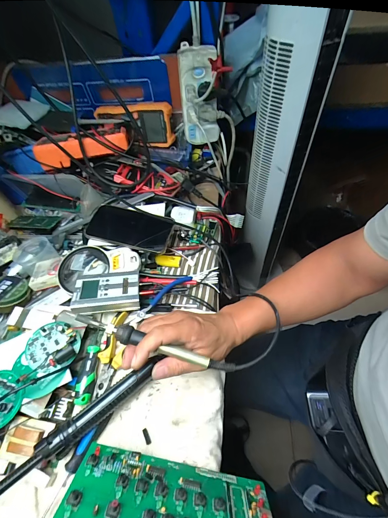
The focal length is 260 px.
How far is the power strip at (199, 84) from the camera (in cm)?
55.2
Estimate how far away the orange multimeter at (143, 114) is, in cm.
59.6
